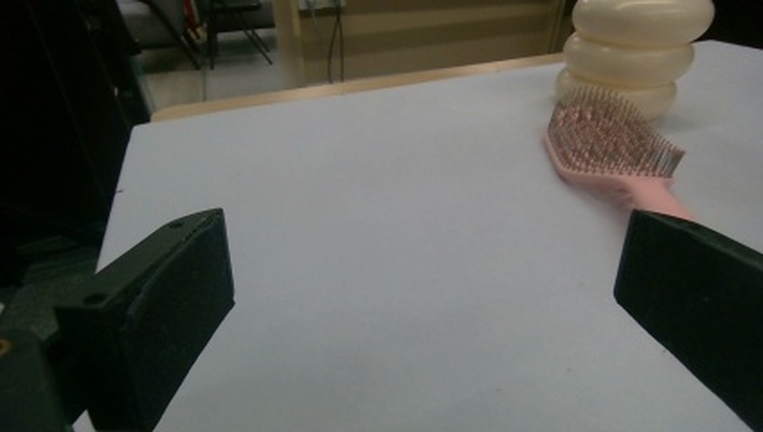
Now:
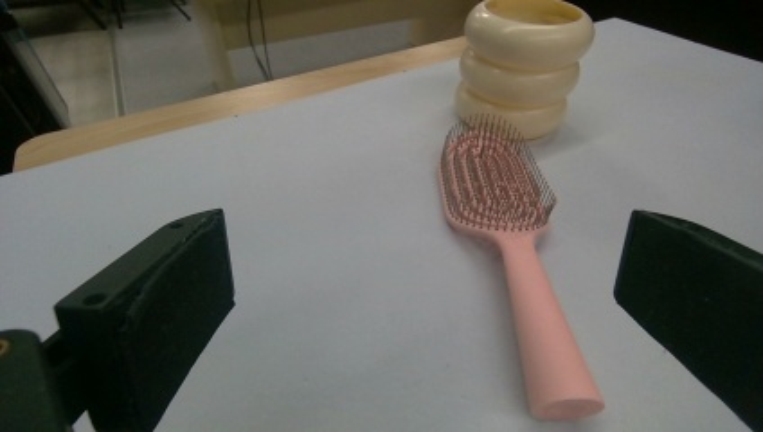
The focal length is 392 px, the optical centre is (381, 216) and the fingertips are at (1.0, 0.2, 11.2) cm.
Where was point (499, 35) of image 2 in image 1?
[611, 11]
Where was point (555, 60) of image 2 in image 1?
[670, 36]
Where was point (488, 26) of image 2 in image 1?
[600, 5]
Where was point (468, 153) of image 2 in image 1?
[577, 123]
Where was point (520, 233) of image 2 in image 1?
[648, 177]
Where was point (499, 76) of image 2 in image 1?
[608, 54]
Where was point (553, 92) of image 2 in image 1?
[665, 72]
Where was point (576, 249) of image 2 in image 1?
[705, 206]
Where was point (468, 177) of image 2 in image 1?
[580, 140]
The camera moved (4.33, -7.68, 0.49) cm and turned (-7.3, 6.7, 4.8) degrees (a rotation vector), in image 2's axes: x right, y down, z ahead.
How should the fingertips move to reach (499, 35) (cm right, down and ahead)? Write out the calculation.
In image 1: (611, 11)
Lens distortion: small
With the camera's turn undone = (611, 11) rotated by (7.3, -6.7, -4.8) degrees = (549, -60)
Disparity in y = -60 - 35 = -95 px
Pixels from centre = -60 - 216 = -276 px
Depth = (focal length * move down - pixels from centre * move ahead) / disparity = (392 * (-7.68) - (-276) * 0.49) / (-95) = (-3010.56 - (-135.24)) / (-95) = -2875.32 / (-95) = 30.3 cm
Right of the camera = (x - centre x) * depth / focal length = (499 - 381) * 30.3 / 392 = 9.1 cm
Down from the camera = (y - centre y) * depth / focal length = (35 - 216) * 30.3 / 392 = -14.0 cm
From the fingertips = (right, down, depth) - fingertips = (9.1, -14.0, 30.3) - (1.0, 0.2, 11.2) = (8.1, -14.2, 19.1) cm
Between the fingers? no
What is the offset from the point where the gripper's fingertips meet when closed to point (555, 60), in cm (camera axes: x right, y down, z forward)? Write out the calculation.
In image 1: (670, 36)
Lens distortion: small
With the camera's turn undone = (670, 36) rotated by (7.3, -6.7, -4.8) degrees = (604, -34)
Disparity in y = -34 - 60 = -94 px
Pixels from centre = -34 - 216 = -250 px
Depth = (focal length * move down - pixels from centre * move ahead) / disparity = (392 * (-7.68) - (-250) * 0.49) / (-94) = (-3010.56 - (-122.5)) / (-94) = -2888.06 / (-94) = 30.7 cm
Right of the camera = (x - centre x) * depth / focal length = (555 - 381) * 30.7 / 392 = 13.6 cm
Down from the camera = (y - centre y) * depth / focal length = (60 - 216) * 30.7 / 392 = -12.2 cm
From the fingertips = (right, down, depth) - fingertips = (13.6, -12.2, 30.7) - (1.0, 0.2, 11.2) = (12.6, -12.4, 19.5) cm
Between the fingers? no
